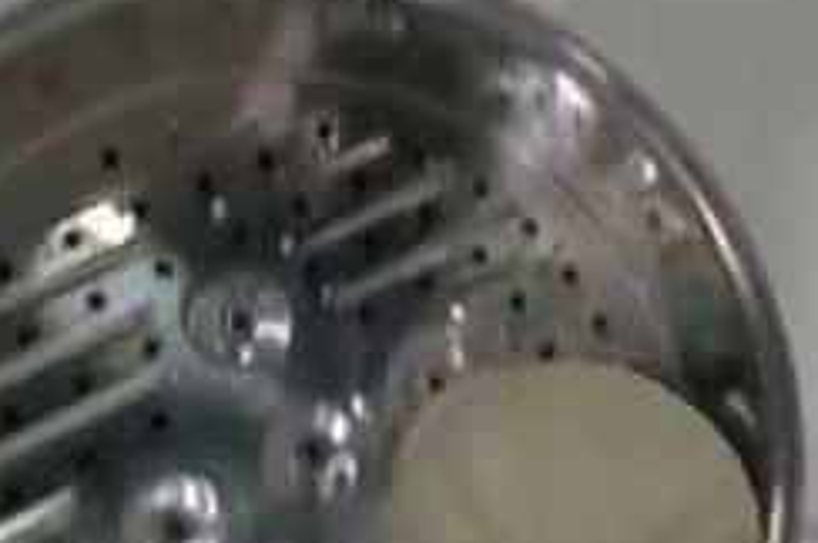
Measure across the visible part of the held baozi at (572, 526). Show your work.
Actual span ≈ 7.6 cm
Edges: (391, 524), (759, 529)
Apparent span = √((759 - 391)² + (529 - 524)²) = 368 px
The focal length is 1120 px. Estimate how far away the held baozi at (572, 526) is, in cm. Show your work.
Depth = focal length × actual span / apparent span = 1120 × 7.6 / 368 = 23.1 cm
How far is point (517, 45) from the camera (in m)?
0.374
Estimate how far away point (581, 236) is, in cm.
41.8
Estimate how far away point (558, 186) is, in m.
0.416
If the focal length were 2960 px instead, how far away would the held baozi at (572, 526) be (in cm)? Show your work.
Depth = focal length × actual span / apparent span = 2960 × 7.6 / 368 = 61.1 cm
